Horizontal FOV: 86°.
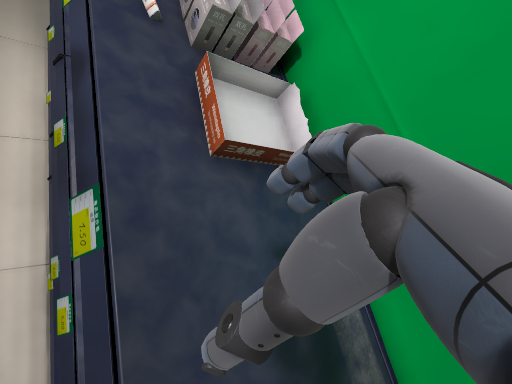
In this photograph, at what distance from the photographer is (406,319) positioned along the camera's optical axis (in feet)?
1.25

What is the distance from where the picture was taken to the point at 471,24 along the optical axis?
325 millimetres

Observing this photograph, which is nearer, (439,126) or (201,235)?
(201,235)

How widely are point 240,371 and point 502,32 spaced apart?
459 mm

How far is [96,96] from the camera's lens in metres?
0.32

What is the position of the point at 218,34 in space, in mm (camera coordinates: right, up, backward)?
(-60, 251, -440)

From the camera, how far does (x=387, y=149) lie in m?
0.09

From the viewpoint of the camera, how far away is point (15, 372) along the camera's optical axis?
0.97m

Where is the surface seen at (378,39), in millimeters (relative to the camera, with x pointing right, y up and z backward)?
(184, 229, -415)

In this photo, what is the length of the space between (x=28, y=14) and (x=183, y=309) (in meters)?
2.09

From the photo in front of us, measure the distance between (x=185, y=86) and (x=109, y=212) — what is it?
22.1cm

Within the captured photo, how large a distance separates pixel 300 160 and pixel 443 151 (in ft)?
0.94

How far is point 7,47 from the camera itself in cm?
141.6

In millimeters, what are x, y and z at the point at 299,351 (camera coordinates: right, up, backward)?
(52, -190, -328)

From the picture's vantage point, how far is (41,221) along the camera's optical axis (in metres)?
1.20

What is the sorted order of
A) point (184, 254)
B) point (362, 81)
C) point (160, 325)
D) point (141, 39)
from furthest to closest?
point (362, 81) → point (141, 39) → point (184, 254) → point (160, 325)

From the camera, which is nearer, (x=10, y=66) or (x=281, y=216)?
(x=281, y=216)

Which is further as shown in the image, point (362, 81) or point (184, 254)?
point (362, 81)

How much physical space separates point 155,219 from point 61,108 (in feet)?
1.83

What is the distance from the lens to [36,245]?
115.2cm

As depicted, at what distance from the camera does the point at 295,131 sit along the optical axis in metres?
0.48

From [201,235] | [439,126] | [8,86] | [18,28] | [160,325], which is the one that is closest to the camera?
[160,325]

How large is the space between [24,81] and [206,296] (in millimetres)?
1708
